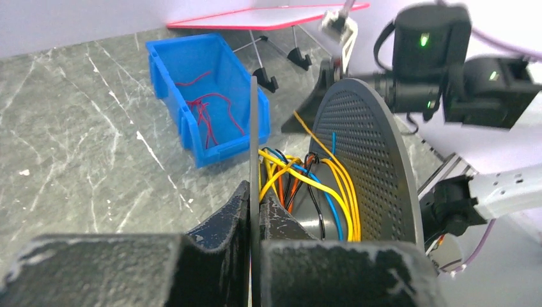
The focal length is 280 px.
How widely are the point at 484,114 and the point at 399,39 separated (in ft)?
0.42

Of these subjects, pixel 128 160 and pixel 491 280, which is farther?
pixel 491 280

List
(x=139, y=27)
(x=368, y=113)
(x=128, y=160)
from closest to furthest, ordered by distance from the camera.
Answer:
1. (x=368, y=113)
2. (x=128, y=160)
3. (x=139, y=27)

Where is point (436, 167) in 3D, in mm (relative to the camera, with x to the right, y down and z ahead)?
(430, 33, 707)

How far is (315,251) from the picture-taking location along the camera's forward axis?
0.03 metres

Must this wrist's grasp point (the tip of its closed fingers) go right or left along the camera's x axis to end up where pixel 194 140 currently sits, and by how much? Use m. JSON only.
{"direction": "left", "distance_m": 0.117}

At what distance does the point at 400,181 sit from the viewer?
0.12 meters

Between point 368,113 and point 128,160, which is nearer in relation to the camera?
point 368,113

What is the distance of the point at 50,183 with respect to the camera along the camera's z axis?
1.426 feet

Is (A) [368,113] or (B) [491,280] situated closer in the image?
(A) [368,113]

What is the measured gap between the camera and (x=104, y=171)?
0.47m

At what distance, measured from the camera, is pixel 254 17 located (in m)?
0.62

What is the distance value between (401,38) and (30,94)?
623mm

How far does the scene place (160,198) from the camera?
469mm

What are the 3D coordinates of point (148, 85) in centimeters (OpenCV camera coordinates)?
(-26.3, -15.1, 59.2)

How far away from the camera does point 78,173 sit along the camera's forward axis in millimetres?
454

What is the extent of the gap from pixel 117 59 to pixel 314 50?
1.760ft

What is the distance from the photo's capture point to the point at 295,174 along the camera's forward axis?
162mm

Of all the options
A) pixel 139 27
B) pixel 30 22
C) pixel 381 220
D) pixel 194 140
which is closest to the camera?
pixel 381 220

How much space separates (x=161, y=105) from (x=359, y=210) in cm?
52.3

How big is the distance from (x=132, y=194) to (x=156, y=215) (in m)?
0.06

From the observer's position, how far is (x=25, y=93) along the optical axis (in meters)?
0.50

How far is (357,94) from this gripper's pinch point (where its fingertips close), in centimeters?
8.1

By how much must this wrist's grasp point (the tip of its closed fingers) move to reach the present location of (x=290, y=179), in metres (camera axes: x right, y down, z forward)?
(0.019, -0.003, 0.021)

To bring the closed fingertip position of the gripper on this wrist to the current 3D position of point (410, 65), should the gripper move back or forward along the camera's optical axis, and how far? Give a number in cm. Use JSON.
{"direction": "forward", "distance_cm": 15.7}

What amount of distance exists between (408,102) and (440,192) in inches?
10.05

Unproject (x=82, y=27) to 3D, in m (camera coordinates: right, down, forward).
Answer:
(-0.403, -0.275, 0.586)
